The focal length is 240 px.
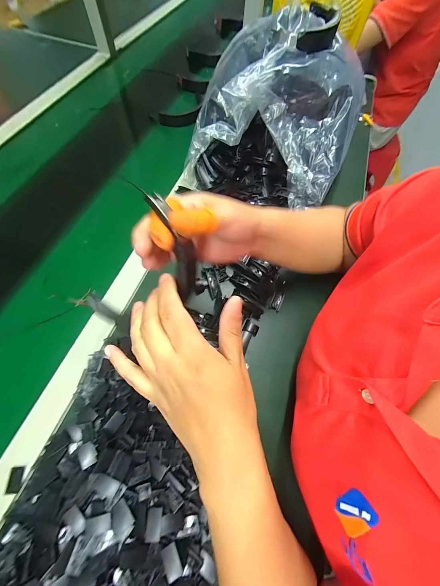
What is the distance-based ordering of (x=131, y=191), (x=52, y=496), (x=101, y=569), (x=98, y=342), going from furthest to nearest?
(x=131, y=191), (x=98, y=342), (x=52, y=496), (x=101, y=569)

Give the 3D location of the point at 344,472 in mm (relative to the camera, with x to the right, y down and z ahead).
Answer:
(96, 139, 186)

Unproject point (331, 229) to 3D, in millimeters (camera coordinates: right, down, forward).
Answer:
(157, -90, 341)

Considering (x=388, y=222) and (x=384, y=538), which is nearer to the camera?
(x=384, y=538)

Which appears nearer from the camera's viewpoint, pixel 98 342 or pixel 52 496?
pixel 52 496

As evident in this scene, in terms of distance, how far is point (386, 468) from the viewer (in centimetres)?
16.8

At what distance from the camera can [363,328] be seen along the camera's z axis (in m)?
0.23

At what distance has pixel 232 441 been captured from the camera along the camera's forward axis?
171 millimetres

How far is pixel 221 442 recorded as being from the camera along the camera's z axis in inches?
6.67

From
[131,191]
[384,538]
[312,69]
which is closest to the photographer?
[384,538]

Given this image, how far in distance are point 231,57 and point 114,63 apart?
20.04 inches

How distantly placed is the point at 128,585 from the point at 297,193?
1.841 feet

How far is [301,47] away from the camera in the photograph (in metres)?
0.41

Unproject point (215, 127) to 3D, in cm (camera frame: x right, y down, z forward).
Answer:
(-0.8, -30.9, 45.1)

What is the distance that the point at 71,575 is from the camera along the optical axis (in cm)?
23.0

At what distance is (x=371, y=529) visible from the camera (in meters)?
0.15

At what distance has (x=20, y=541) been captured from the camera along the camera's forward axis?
249 mm

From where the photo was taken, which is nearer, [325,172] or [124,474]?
[124,474]

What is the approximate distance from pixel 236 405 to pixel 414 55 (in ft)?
4.17

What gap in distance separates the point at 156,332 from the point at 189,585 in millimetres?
274

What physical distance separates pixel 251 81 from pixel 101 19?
0.64 meters

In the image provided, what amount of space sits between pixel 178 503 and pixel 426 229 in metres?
0.36

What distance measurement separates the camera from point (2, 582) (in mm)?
236
